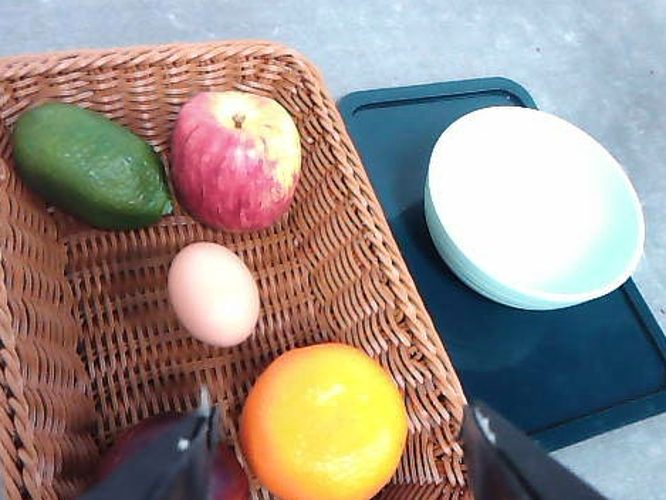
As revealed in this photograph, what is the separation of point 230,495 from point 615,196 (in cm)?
30.2

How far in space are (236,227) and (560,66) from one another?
1.113ft

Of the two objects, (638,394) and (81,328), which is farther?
(638,394)

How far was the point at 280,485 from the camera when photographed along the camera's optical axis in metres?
0.279

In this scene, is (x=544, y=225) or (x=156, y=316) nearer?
(x=156, y=316)

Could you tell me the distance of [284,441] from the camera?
277 mm

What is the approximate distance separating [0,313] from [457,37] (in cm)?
40.8

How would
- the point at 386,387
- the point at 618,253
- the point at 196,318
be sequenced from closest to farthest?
the point at 386,387, the point at 196,318, the point at 618,253

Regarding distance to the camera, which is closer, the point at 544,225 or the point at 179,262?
the point at 179,262

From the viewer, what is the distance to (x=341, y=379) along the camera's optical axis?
291 mm

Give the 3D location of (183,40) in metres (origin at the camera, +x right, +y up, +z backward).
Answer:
(-0.106, 0.149, -0.467)

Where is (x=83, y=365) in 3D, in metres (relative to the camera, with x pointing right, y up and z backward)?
(-0.126, -0.059, -0.329)

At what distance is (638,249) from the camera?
0.383 metres

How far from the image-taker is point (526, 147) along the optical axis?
434 mm

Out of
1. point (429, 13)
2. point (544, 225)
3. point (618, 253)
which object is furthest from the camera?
point (429, 13)

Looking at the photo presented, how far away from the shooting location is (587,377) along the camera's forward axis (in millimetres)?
400

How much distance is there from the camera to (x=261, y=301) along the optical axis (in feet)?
1.211

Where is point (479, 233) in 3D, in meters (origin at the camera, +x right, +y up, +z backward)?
(0.097, 0.011, -0.426)

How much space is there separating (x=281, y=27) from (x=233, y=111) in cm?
18.1

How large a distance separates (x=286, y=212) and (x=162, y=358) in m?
0.117

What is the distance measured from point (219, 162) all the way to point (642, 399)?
0.295m

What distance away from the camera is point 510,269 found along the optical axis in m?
0.421

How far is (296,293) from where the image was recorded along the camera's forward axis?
37.8 centimetres
